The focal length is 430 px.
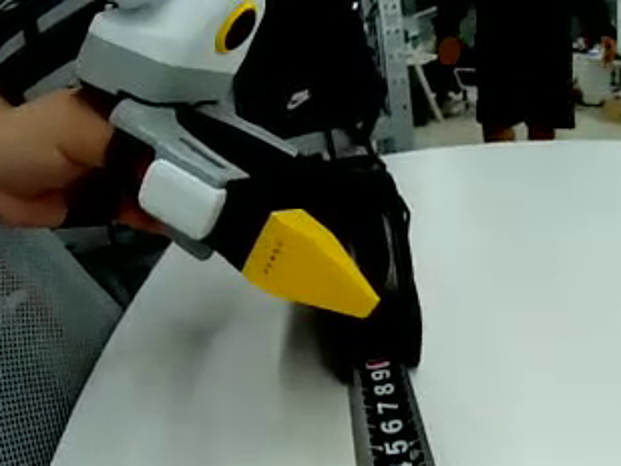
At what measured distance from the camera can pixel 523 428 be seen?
0.138m

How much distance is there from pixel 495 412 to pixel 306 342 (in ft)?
0.368

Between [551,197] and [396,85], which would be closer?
[551,197]

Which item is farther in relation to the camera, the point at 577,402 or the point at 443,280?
the point at 443,280

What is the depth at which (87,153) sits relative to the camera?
16.8 cm

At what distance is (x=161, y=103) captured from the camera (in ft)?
0.558

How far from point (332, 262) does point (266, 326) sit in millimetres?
118

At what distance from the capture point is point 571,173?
1.247 ft

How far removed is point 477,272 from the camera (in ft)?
0.826

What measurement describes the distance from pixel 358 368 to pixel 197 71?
5.77 inches

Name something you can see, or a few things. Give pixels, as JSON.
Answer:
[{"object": "black tape measure case", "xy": [368, 272]}]

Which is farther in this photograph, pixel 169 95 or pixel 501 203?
pixel 501 203

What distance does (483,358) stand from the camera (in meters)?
0.182

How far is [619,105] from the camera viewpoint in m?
3.340

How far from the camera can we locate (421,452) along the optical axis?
0.406 ft

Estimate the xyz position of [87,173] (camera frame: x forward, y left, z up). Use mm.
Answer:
(182, 107, 33)

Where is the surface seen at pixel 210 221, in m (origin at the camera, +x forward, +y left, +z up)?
(0.152, 0.036, 0.005)

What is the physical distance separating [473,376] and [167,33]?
7.68 inches
